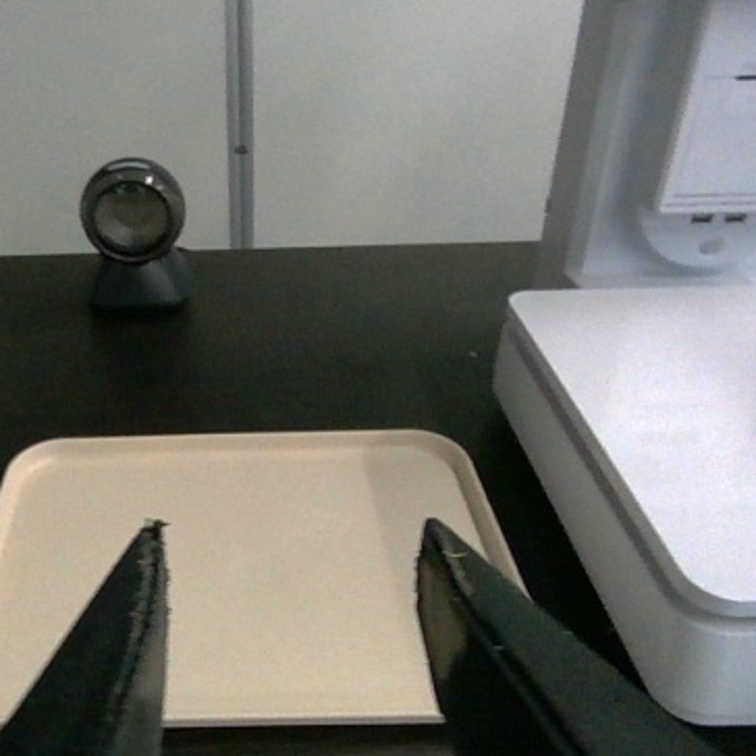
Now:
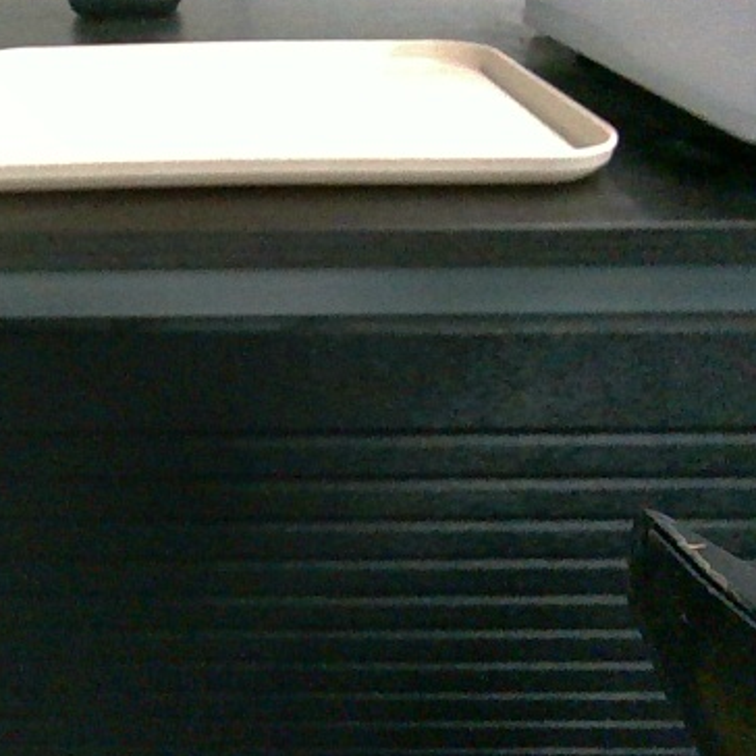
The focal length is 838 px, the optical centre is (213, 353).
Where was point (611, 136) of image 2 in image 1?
hidden
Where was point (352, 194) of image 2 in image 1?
[339, 737]
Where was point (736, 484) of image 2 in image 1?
out of view
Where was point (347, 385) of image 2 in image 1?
out of view
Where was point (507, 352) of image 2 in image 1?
out of view
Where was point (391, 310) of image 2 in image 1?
out of view
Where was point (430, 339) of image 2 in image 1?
out of view
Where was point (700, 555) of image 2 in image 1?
on the gripper
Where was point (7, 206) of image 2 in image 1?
hidden
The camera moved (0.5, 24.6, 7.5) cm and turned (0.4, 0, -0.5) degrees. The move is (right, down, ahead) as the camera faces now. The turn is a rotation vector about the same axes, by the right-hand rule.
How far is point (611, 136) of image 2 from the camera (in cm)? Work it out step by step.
Same point in image 1: hidden, so can't triangulate
Depth by eye: about 32.6 cm
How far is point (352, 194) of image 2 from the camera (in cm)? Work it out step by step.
Same point in image 1: (339, 737)
Lens distortion: small
Without the rotation = (339, 737) rotated by (-0.4, 0, 0.5) degrees = (336, 745)
Parallax in y = 745 - 194 = 551 px
Pixels from centre = 745 - 353 = 392 px
Depth = (focal length * move down - pixels from centre * move ahead) / parallax = (838 * 24.6 - 392 * 7.5) / 551 = (20614.8 - 2940) / 551 = 17674.8 / 551 = 32.1 cm
